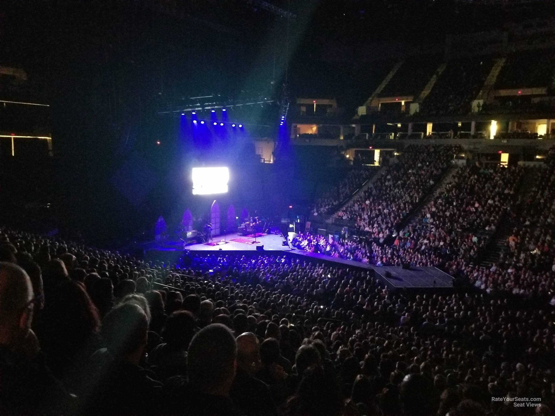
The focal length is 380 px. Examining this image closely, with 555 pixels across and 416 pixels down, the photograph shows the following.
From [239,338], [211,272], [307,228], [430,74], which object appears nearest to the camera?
[239,338]

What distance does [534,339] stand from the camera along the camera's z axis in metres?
9.37

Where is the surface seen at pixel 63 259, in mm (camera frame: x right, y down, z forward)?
(-3388, 824, 6059)

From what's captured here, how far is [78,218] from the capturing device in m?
20.4

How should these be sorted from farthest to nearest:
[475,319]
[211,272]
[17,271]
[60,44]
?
[60,44] > [211,272] > [475,319] > [17,271]

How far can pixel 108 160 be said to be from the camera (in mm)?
21359

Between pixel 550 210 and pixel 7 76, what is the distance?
28.0 metres

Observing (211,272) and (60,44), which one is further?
(60,44)

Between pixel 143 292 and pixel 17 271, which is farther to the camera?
pixel 143 292

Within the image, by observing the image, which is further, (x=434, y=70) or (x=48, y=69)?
(x=434, y=70)

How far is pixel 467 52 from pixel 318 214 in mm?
25774

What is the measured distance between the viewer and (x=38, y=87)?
20203mm

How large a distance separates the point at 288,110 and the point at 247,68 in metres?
7.72

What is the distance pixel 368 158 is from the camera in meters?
35.2

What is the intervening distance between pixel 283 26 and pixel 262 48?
245 centimetres

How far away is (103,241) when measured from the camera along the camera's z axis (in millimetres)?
20641

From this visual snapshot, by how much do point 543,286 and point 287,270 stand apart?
357 inches

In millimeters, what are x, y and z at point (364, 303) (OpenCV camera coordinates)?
(2686, 2973, 11844)

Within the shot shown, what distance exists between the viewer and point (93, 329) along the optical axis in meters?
2.64

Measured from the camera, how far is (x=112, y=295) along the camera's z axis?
3.90 m

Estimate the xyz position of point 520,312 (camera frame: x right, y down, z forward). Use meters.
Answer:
(6.99, 3.00, 11.00)

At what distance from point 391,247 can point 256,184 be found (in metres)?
13.3

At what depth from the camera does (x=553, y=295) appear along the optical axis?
42.8 ft
